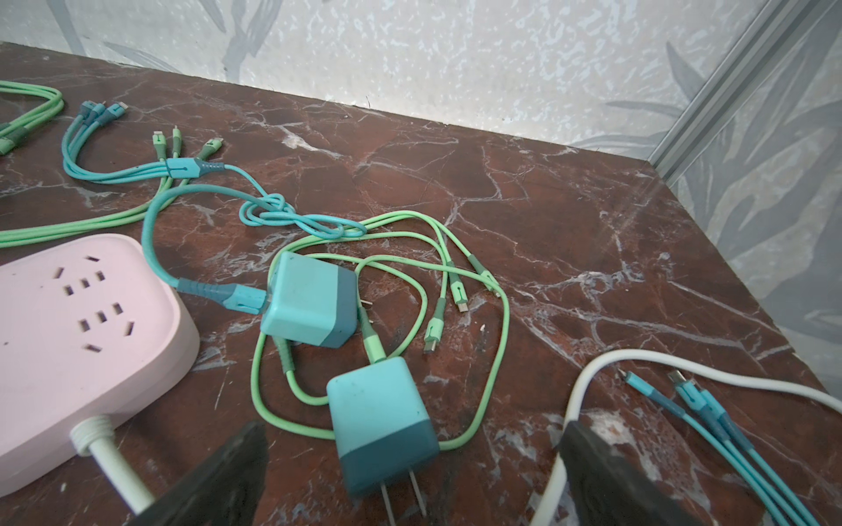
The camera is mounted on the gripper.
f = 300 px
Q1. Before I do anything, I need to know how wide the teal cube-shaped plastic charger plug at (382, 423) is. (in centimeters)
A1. 4.0

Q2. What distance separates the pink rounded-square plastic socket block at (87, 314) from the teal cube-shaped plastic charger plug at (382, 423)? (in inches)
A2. 5.8

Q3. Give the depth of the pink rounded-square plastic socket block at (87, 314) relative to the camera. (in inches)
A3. 5.5

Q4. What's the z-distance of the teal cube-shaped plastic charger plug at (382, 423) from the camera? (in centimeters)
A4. 12.9

